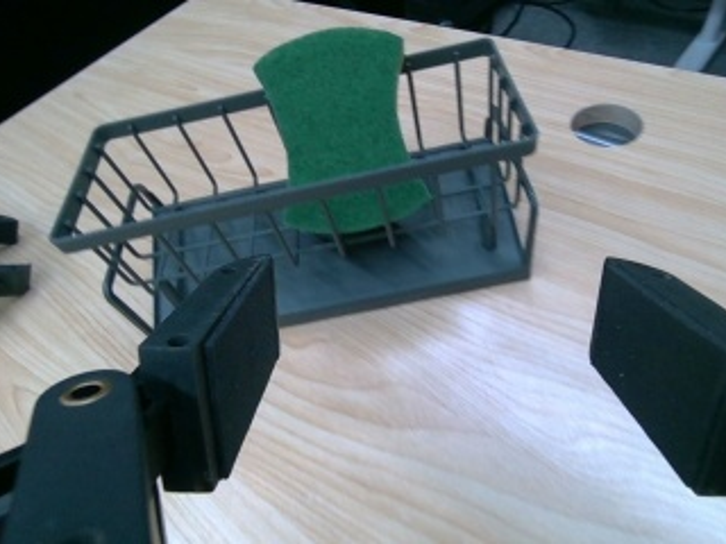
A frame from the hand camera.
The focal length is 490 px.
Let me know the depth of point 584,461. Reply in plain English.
From where the picture was taken, point 584,461 is about 9 in away.
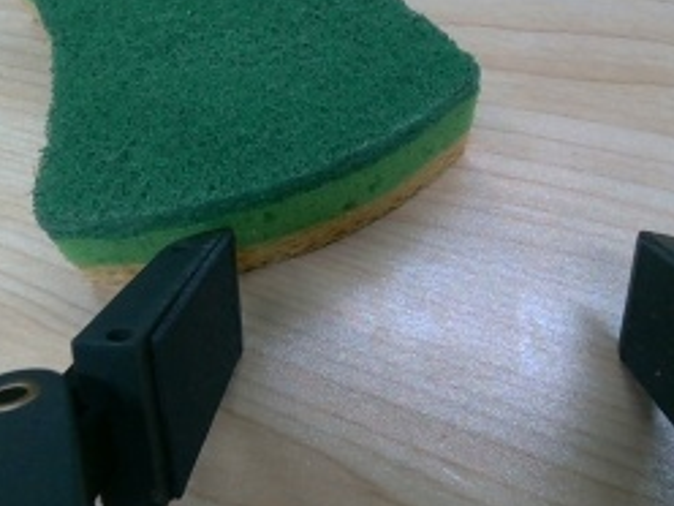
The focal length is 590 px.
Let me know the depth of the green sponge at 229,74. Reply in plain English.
From where the picture was taken, the green sponge at 229,74 is about 4 in away.
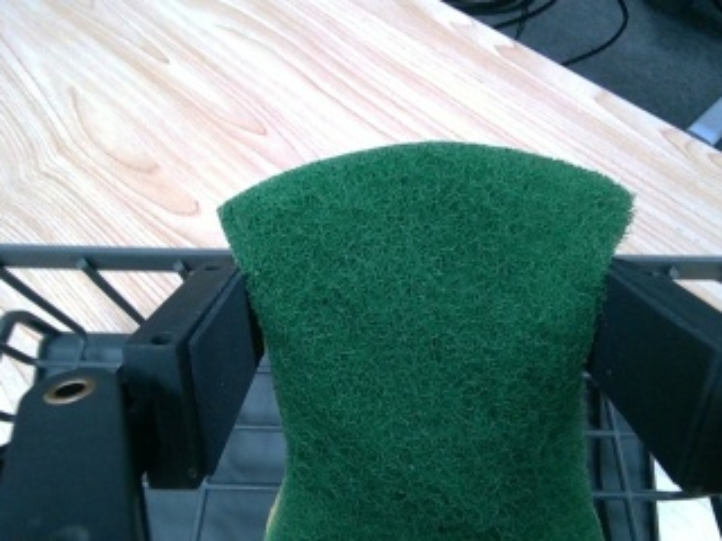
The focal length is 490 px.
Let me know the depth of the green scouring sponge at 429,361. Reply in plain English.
From where the picture was taken, the green scouring sponge at 429,361 is about 3 in away.
